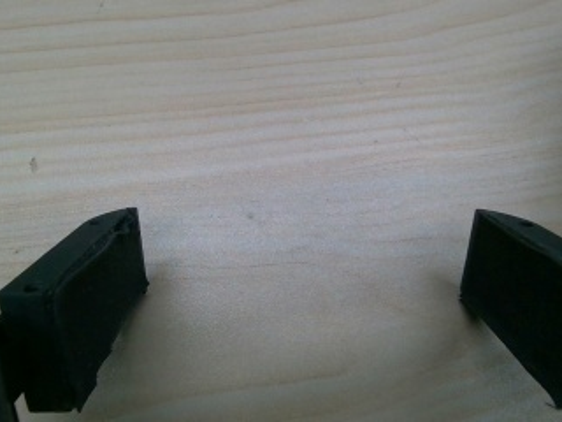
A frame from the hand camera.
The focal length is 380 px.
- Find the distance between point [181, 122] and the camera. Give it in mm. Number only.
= 127
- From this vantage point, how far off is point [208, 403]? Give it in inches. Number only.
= 3.5
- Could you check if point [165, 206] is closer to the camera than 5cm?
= no
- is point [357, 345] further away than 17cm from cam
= no
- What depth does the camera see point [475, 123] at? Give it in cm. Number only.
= 13.0
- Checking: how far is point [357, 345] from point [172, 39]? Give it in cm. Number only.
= 12.7
